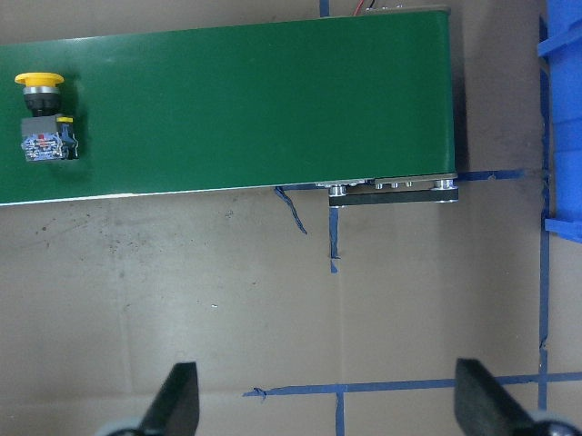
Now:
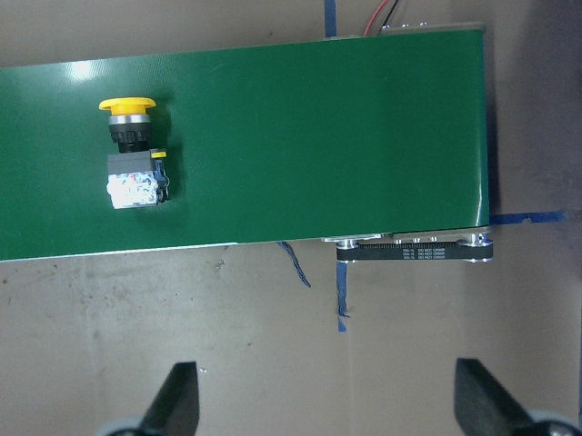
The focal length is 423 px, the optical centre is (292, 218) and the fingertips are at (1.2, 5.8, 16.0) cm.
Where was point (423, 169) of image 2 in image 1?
[398, 124]
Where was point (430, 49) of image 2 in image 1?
[404, 26]
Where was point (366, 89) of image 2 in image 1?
[350, 58]
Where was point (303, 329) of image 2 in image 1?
[300, 270]
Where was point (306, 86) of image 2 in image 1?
[301, 56]
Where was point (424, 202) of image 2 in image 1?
[400, 152]
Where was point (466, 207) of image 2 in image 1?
[434, 156]
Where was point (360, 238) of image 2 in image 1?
[346, 183]
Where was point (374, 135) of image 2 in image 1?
[356, 96]
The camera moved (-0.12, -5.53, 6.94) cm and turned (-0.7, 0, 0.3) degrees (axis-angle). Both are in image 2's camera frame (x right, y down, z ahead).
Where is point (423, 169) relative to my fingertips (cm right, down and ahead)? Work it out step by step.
Match in image 1: (398, 124)
Lens distortion: small
Without the rotation = (398, 124) rotated by (0.7, 0, -0.3) degrees = (398, 118)
Parallax in y = 118 - 169 = -51 px
Pixels from centre = 118 - 218 = -100 px
Depth = (focal length × move down - pixels from centre × move ahead) / parallax = (423 × (-5.53) - (-100) × 6.94) / (-51) = (-2339.19 - (-694)) / (-51) = -1645.19 / (-51) = 32.3 cm
Right of the camera = (x - centre x) × depth / focal length = (423 - 292) × 32.3 / 423 = 10.0 cm
Down from the camera = (y - centre y) × depth / focal length = (169 - 218) × 32.3 / 423 = -3.7 cm
Offset = (right, down, depth) - fingertips = (10.0, -3.7, 32.3) - (1.2, 5.8, 16.0) = (8.8, -9.5, 16.3) cm
Between the fingers? no
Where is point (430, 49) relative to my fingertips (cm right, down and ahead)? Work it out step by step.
Match in image 1: (404, 26)
Lens distortion: small
Without the rotation = (404, 26) rotated by (0.7, 0, -0.3) degrees = (404, 19)
Parallax in y = 19 - 49 = -30 px
Pixels from centre = 19 - 218 = -199 px
Depth = (focal length × move down - pixels from centre × move ahead) / parallax = (423 × (-5.53) - (-199) × 6.94) / (-30) = (-2339.19 - (-1381.06)) / (-30) = -958.13 / (-30) = 31.9 cm
Right of the camera = (x - centre x) × depth / focal length = (430 - 292) × 31.9 / 423 = 10.4 cm
Down from the camera = (y - centre y) × depth / focal length = (49 - 218) × 31.9 / 423 = -12.7 cm
Offset = (right, down, depth) - fingertips = (10.4, -12.7, 31.9) - (1.2, 5.8, 16.0) = (9.2, -18.5, 15.9) cm
Between the fingers? no
